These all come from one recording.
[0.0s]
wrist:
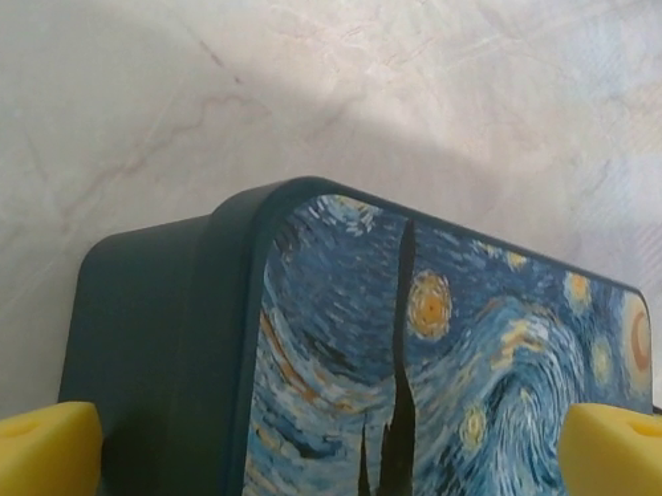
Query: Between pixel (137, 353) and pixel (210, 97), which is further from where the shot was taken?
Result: pixel (210, 97)
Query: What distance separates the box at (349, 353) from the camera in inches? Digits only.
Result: 3
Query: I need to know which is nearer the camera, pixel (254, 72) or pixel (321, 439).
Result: pixel (321, 439)
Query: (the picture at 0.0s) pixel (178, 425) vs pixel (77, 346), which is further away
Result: pixel (77, 346)
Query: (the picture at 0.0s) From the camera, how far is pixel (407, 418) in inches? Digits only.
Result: 4
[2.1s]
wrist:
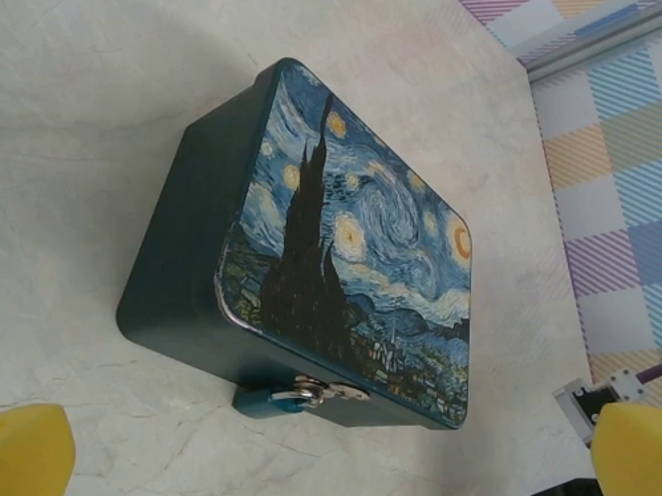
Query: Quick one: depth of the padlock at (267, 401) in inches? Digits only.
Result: 10
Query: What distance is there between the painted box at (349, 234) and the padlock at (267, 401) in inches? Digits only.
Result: 3
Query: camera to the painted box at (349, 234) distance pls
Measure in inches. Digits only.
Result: 9
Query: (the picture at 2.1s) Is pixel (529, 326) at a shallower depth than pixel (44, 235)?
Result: no
